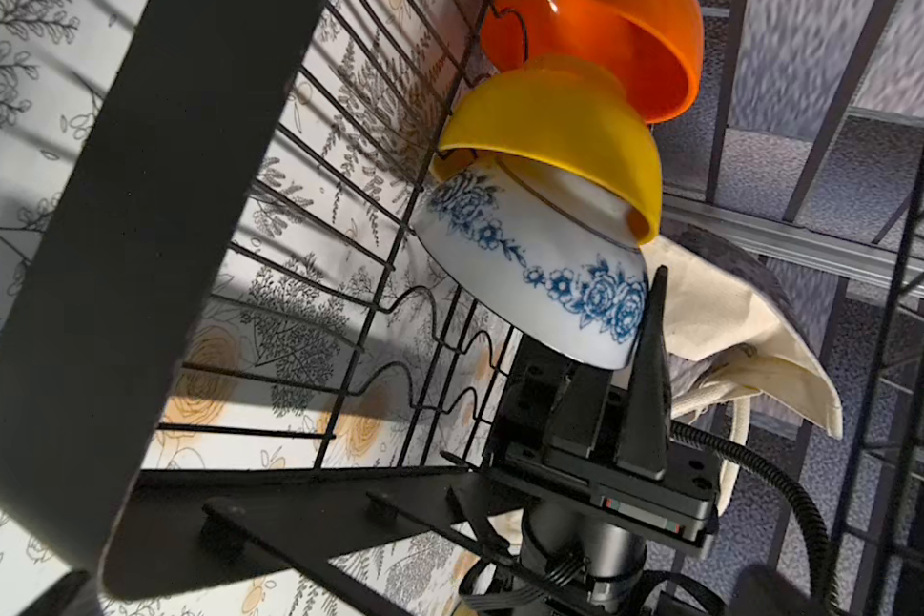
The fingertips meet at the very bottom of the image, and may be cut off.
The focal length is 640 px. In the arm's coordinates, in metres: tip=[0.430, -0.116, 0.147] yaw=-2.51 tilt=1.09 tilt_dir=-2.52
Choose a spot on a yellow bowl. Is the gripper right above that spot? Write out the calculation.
Yellow bowl: at (564, 137)
Spot straight below the gripper: (60, 414)
Error right in the picture ≈ 0.188 m
Error up in the picture ≈ 0.003 m
Picture right, in the arm's axes = (cos(yaw), sin(yaw)) = (cos(-2.51), sin(-2.51)) = (-0.807, -0.590)
Picture up, in the arm's axes = (-sin(yaw), cos(yaw)) = (0.590, -0.807)
Move = error right · picture right + error up · picture up = 0.188 · (-0.807, -0.590) + 0.003 · (0.590, -0.807) = (-0.150, -0.113) m
New position = tip + move = (0.430, -0.116) + (-0.150, -0.113) = (0.280, -0.229) m
Distance to move = √((-0.150)² + (-0.113)²) = 0.188 m
Lined up (within 0.02 m)? 0.188 ≥ 0.02, so no
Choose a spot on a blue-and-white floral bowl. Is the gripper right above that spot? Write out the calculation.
Blue-and-white floral bowl: at (544, 276)
Spot straight below the gripper: (60, 414)
Error right in the picture ≈ 0.151 m
Error up in the picture ≈ -0.035 m (as if seen from straight overhead; perspective puts the point's pixel above the landing spot)
Picture right, in the arm's axes = (cos(yaw), sin(yaw)) = (cos(-2.51), sin(-2.51)) = (-0.807, -0.590)
Picture up, in the arm's axes = (-sin(yaw), cos(yaw)) = (0.590, -0.807)
Move = error right · picture right + error up · picture up = 0.151 · (-0.807, -0.590) + (-0.035) · (0.590, -0.807) = (-0.143, -0.061) m
New position = tip + move = (0.430, -0.116) + (-0.143, -0.061) = (0.287, -0.177) m
Distance to move = √((-0.143)² + (-0.061)²) = 0.155 m
Lined up (within 0.02 m)? 0.155 ≥ 0.02, so no
